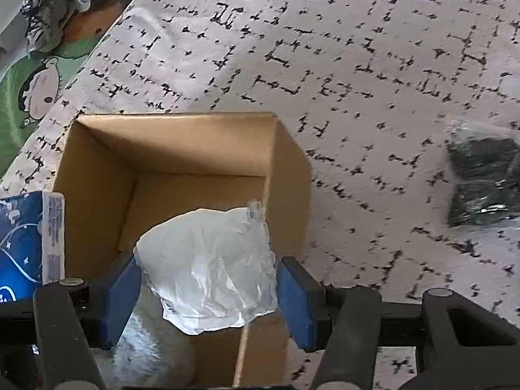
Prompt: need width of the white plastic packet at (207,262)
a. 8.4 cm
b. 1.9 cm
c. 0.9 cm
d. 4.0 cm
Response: d

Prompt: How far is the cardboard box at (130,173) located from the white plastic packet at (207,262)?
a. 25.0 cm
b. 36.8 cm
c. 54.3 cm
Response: a

